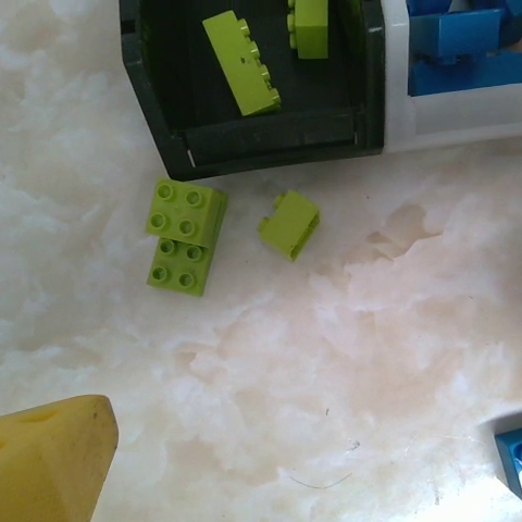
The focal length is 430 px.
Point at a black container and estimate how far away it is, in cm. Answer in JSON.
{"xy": [330, 119], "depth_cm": 22.5}
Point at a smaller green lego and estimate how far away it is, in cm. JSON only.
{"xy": [286, 231], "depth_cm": 23.0}
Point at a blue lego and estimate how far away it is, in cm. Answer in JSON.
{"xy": [504, 67], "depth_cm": 23.8}
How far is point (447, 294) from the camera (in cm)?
25.5
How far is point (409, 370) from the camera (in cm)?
24.9
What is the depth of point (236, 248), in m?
0.260
